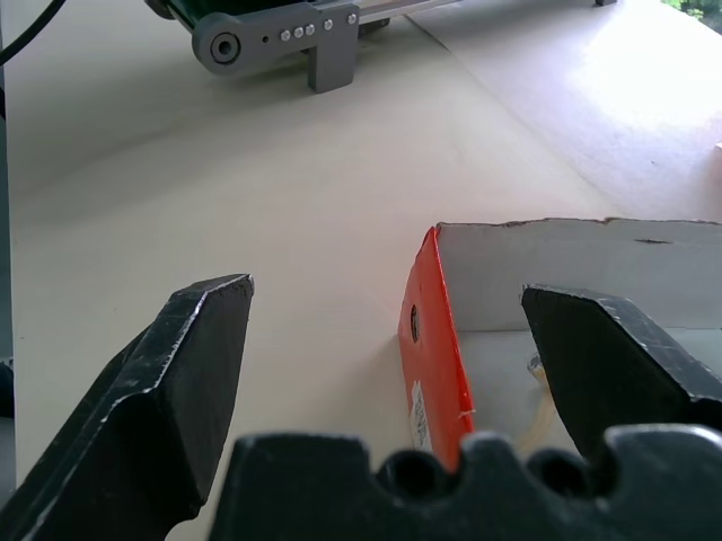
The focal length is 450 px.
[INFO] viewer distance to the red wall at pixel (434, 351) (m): 0.15
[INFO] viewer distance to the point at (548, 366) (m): 0.09
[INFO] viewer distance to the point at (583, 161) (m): 0.35
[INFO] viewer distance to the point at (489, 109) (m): 0.38
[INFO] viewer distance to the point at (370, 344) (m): 0.23
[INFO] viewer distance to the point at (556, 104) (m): 0.40
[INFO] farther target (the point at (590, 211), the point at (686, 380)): point at (590, 211)
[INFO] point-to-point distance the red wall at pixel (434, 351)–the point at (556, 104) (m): 0.34
